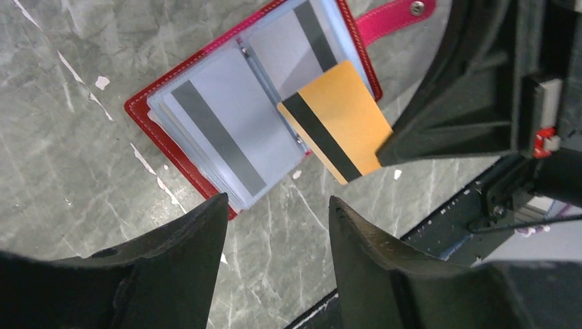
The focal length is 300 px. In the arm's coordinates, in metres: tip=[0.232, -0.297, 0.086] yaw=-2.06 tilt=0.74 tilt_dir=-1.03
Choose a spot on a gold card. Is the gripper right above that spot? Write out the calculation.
Gold card: at (332, 112)
Going straight down, the gripper lands at: (245, 171)
Offset right in the picture ≈ 0.050 m
Offset up in the picture ≈ 0.039 m
Picture right, in the arm's axes = (cos(yaw), sin(yaw)) = (cos(-2.06), sin(-2.06)) = (-0.470, -0.883)
Picture up, in the arm's axes = (-sin(yaw), cos(yaw)) = (0.883, -0.470)
Move = offset right × picture right + offset up × picture up = 0.050 × (-0.470, -0.883) + 0.039 × (0.883, -0.470) = (0.011, -0.062) m
New position = tip + move = (0.232, -0.297) + (0.011, -0.062) = (0.243, -0.359) m
Distance to move = √(0.011² + (-0.062)²) = 0.063 m
Lined up (within 0.02 m)? 0.063 ≥ 0.02, so no
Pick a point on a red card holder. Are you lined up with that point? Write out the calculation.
Red card holder: at (401, 13)
Going straight down, the gripper lands at: (245, 171)
Offset right in the picture ≈ 0.115 m
Offset up in the picture ≈ 0.107 m
Picture right, in the arm's axes = (cos(yaw), sin(yaw)) = (cos(-2.06), sin(-2.06)) = (-0.470, -0.883)
Picture up, in the arm's axes = (-sin(yaw), cos(yaw)) = (0.883, -0.470)
Move = offset right × picture right + offset up × picture up = 0.115 × (-0.470, -0.883) + 0.107 × (0.883, -0.470) = (0.040, -0.152) m
New position = tip + move = (0.232, -0.297) + (0.040, -0.152) = (0.272, -0.449) m
Distance to move = √(0.040² + (-0.152)²) = 0.157 m
Lined up (within 0.02 m)? 0.157 ≥ 0.02, so no
